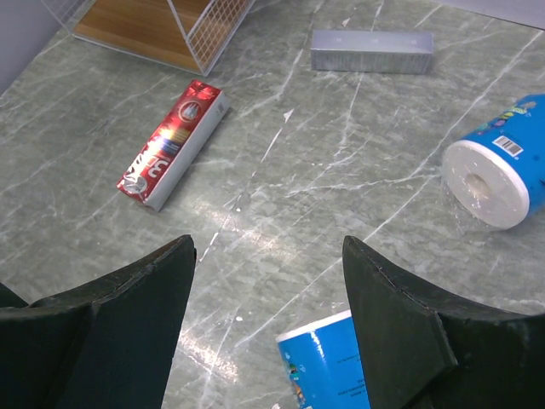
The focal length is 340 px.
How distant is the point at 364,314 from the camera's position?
110mm

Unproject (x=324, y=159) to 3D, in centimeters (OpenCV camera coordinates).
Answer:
(6.3, -6.0, 47.0)

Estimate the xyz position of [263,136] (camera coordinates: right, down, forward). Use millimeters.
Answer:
(-23, -98, 497)

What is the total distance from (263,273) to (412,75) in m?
0.363

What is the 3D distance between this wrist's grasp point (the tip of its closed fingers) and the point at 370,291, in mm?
59

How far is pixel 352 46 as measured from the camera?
47.5 centimetres

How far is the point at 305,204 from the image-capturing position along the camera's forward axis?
1.484 feet

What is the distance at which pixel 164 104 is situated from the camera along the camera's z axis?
54.2 centimetres

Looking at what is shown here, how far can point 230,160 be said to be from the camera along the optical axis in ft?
1.609

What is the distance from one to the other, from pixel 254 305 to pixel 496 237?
0.308m

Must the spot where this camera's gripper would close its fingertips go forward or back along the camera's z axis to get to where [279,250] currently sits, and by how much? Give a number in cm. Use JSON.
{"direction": "forward", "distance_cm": 28.7}

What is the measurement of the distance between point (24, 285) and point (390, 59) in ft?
2.016

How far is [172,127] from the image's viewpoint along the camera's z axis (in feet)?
1.567

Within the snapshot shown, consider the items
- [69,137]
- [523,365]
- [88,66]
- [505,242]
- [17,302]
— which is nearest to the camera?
[523,365]

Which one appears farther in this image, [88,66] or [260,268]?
[88,66]

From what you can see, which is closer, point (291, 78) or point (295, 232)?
point (295, 232)

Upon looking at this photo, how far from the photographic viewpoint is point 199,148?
49.5 cm

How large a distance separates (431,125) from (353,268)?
0.410 metres

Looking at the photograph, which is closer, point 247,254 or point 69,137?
point 247,254

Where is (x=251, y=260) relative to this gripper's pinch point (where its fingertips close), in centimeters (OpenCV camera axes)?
(-3.0, 5.7, 28.8)

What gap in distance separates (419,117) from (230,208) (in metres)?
0.296

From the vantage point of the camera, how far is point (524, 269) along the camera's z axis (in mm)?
388

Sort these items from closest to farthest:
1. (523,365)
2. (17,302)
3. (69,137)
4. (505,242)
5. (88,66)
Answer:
(523,365) < (505,242) < (17,302) < (69,137) < (88,66)

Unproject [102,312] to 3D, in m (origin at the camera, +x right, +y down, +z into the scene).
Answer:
(-0.039, 0.024, 0.073)

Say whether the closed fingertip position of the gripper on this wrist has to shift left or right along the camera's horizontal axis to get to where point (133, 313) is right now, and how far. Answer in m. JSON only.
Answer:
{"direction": "left", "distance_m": 0.033}

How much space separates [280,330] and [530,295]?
291mm

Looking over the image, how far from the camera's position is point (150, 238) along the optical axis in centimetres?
46.8
